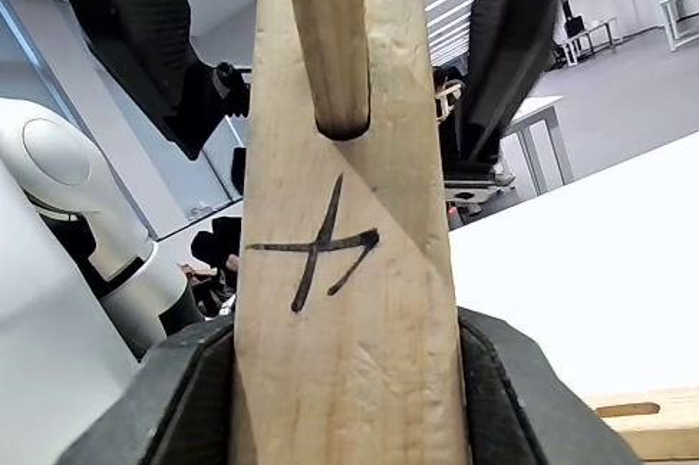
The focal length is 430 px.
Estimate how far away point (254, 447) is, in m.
0.077
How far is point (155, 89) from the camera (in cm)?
10.0
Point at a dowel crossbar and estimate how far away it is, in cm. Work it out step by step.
Position in the image: (325, 19)
Edges: (298, 39), (365, 26)
Span in the image = √((365 − 298)² + (39 − 26)²) = 68 px
Actual span ≈ 1.1 cm
Distance from the camera = focal length × actual span / span in the image = 430 × 1.1 / 68 = 7.0 cm
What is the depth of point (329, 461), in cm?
7.5
